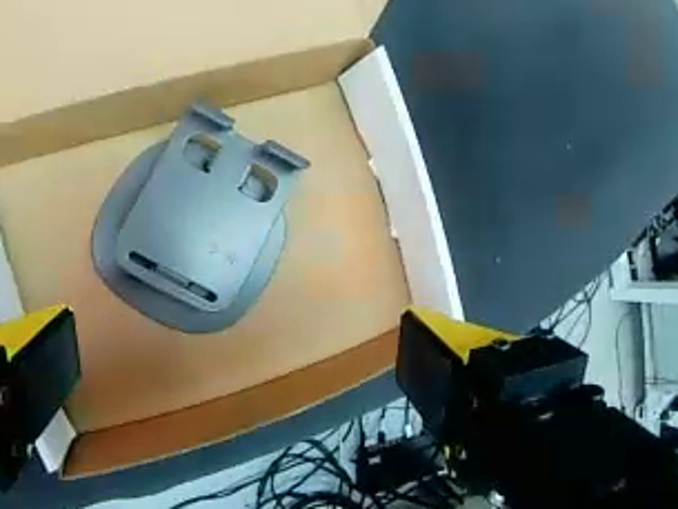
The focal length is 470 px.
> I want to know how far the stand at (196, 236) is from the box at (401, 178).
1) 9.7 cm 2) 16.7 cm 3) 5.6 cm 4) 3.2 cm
1) 9.7 cm
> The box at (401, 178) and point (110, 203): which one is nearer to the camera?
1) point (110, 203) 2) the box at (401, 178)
1) point (110, 203)
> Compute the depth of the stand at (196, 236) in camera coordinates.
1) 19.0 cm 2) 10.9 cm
1) 19.0 cm
